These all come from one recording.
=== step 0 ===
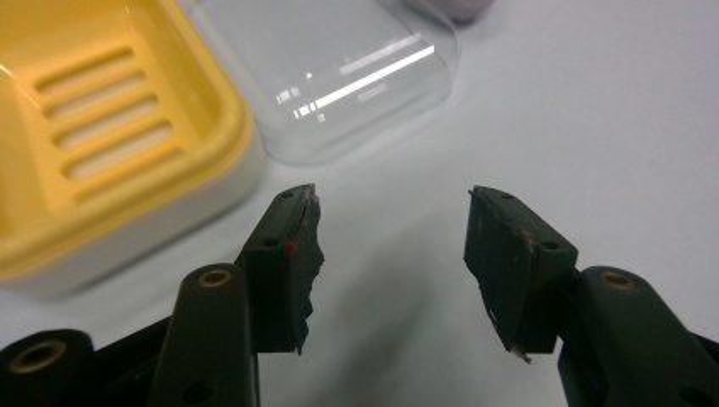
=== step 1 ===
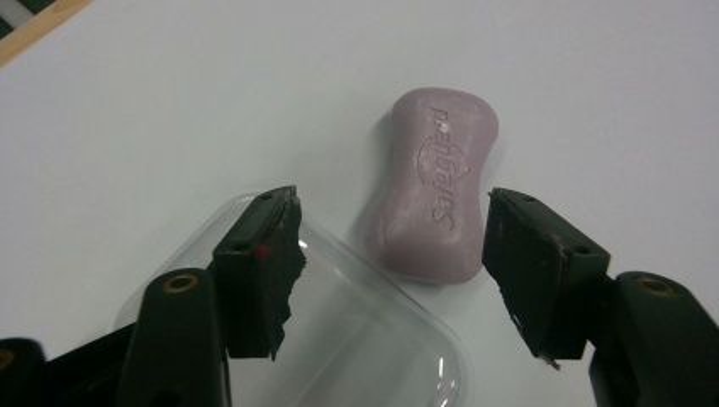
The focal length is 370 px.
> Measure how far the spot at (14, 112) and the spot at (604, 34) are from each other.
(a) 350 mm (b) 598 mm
(a)
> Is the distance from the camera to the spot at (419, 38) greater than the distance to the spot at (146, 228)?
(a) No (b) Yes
(b)
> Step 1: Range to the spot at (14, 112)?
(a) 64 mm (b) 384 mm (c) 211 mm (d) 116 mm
(c)
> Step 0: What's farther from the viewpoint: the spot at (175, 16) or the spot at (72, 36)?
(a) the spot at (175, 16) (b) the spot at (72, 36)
(b)
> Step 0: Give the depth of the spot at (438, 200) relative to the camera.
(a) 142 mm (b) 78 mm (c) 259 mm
(a)
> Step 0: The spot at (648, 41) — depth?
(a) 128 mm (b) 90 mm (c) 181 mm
(c)
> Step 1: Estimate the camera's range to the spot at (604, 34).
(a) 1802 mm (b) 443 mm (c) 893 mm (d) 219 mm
(d)
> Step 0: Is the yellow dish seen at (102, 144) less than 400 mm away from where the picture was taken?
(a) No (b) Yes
(b)
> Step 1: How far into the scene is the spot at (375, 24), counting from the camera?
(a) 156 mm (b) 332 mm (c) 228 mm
(c)
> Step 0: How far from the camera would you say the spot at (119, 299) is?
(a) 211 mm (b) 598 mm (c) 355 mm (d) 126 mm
(d)
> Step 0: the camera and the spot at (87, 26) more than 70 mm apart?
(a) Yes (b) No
(a)
